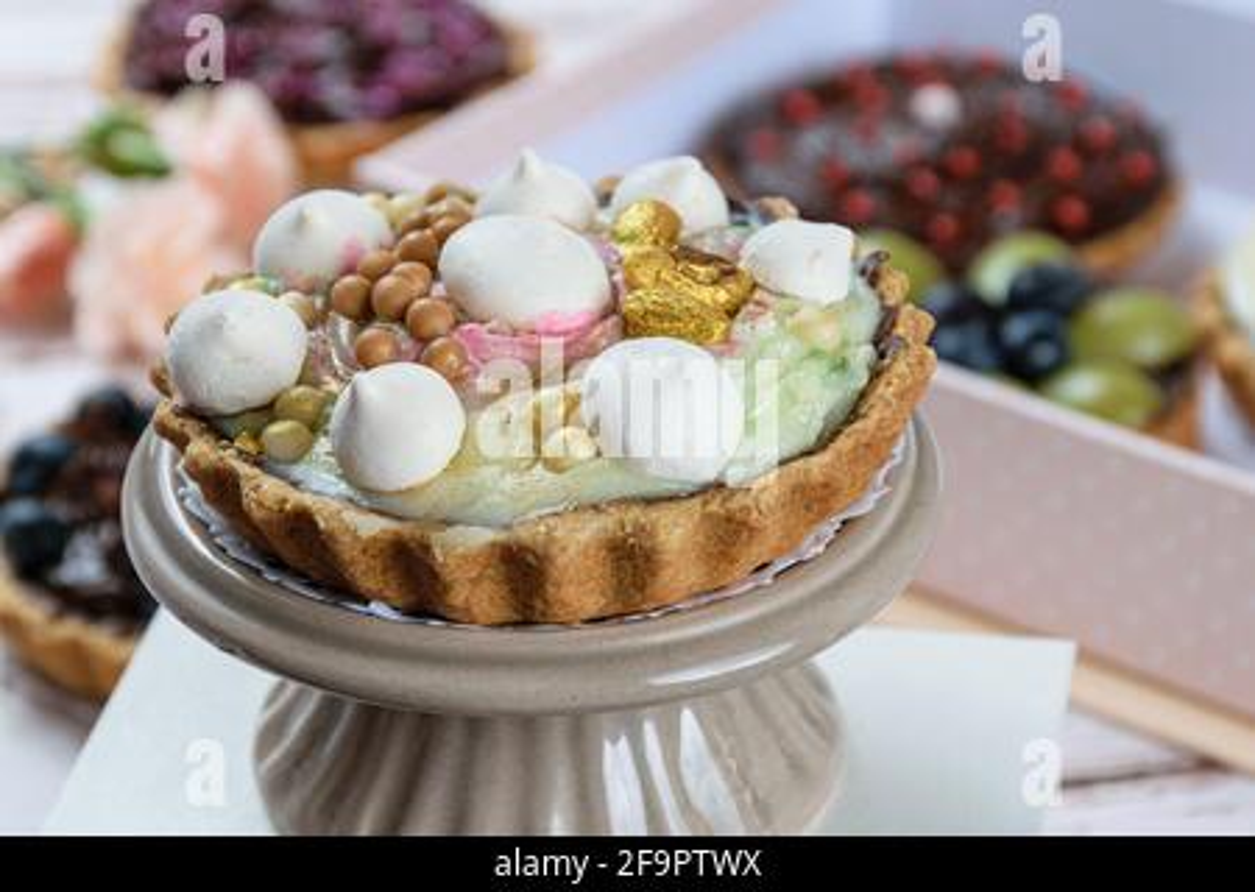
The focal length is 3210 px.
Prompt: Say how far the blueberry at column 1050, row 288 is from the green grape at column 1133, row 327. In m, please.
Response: 0.017 meters.

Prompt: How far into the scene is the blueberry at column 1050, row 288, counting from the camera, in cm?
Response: 58.8 centimeters.

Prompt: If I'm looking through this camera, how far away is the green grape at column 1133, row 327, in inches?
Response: 23.0 inches.

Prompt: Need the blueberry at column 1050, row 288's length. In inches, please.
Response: 0.6 inches.

